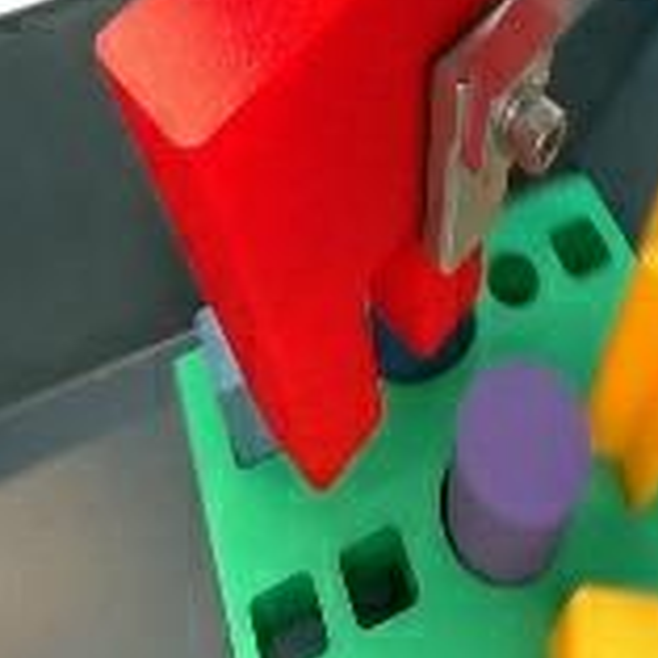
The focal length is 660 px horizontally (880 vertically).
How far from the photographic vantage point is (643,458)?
25.5cm

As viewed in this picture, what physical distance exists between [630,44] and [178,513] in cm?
33.2

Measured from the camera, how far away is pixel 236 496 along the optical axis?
290 mm

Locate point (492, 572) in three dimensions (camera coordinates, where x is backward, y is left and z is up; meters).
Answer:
(-0.258, -0.065, -0.072)

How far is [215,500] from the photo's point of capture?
0.290 metres

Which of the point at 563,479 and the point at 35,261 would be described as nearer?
the point at 563,479

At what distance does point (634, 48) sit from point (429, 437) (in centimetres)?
23.6

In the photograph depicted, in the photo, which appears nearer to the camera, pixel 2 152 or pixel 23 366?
pixel 2 152

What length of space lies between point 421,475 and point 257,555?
0.074 m

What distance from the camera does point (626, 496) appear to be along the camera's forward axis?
0.897 feet

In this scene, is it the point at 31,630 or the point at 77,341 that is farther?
the point at 77,341

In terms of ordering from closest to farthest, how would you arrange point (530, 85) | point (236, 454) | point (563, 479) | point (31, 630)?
point (530, 85) → point (563, 479) → point (236, 454) → point (31, 630)

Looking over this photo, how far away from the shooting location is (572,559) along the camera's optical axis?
265 millimetres

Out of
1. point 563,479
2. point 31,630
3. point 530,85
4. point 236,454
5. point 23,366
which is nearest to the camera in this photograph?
point 530,85

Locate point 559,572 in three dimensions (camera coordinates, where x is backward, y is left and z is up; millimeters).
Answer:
(-264, -95, -75)

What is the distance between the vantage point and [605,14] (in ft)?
1.207

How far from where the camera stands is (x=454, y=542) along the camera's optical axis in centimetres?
27.0

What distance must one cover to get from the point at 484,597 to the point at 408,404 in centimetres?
7.2

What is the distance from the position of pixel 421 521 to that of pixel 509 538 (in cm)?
5.2

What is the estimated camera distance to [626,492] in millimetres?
274

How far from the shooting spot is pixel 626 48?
0.382 metres

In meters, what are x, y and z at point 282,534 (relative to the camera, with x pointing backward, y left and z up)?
(-0.281, 0.019, -0.065)

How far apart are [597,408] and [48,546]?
26.9cm
